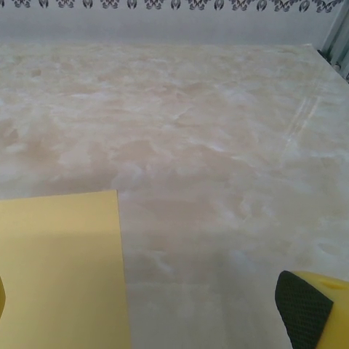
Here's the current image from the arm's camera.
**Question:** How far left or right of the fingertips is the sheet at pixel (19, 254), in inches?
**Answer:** 3.1 in left to line up with the sheet at pixel (19, 254).

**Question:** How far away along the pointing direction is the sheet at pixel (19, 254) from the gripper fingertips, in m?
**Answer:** Roughly 0.075 m.

